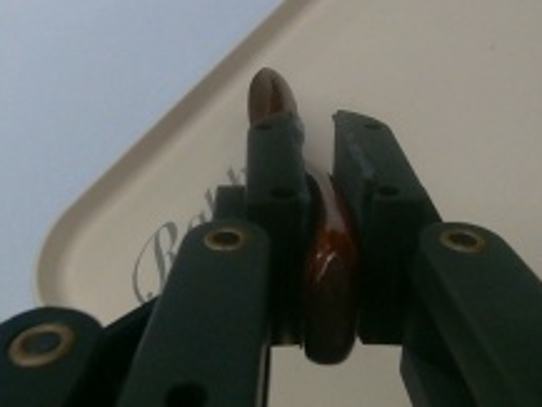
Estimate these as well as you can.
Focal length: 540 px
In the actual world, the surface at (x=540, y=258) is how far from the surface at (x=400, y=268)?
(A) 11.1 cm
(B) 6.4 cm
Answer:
(A)
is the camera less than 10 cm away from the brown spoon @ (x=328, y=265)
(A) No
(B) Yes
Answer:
(B)
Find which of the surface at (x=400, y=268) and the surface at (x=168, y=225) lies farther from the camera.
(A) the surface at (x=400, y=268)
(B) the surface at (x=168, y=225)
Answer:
(B)
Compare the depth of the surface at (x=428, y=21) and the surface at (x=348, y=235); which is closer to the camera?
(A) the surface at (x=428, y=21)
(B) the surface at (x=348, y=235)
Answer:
(B)
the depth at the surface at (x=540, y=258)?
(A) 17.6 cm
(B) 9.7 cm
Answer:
(A)
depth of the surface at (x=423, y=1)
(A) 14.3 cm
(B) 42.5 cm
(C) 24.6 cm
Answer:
(C)
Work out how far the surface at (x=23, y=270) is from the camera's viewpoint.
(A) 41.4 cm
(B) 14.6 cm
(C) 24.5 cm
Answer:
(C)
